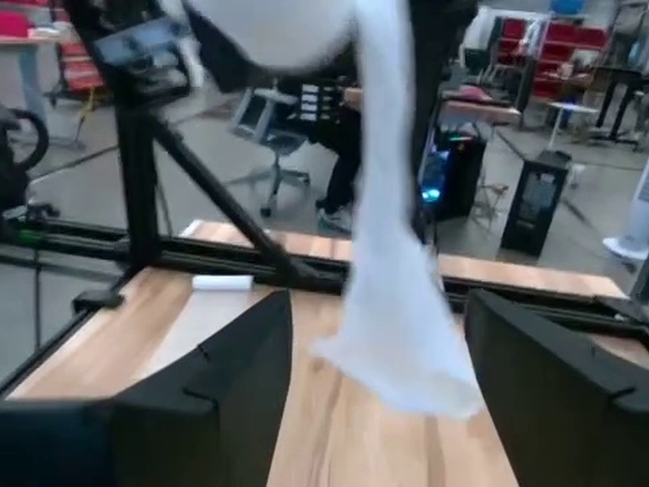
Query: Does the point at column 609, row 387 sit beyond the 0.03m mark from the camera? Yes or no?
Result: Yes.
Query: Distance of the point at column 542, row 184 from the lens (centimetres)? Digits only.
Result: 225.4
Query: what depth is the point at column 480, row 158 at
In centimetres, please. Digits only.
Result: 270.0
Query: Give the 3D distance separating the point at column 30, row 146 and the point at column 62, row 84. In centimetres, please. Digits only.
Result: 131.2
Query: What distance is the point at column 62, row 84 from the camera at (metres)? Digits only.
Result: 3.744
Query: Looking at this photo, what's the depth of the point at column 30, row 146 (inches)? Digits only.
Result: 108.0
